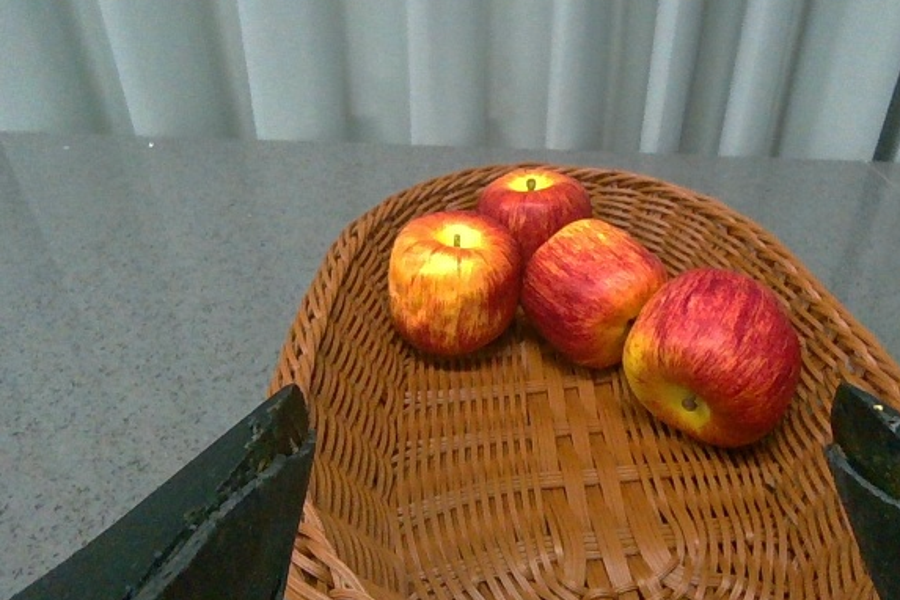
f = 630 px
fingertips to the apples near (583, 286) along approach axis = 16.7 cm
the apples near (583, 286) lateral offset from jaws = right: 2.9 cm
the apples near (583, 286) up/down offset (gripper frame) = down: 8.5 cm
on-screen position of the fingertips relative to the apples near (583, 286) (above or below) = below
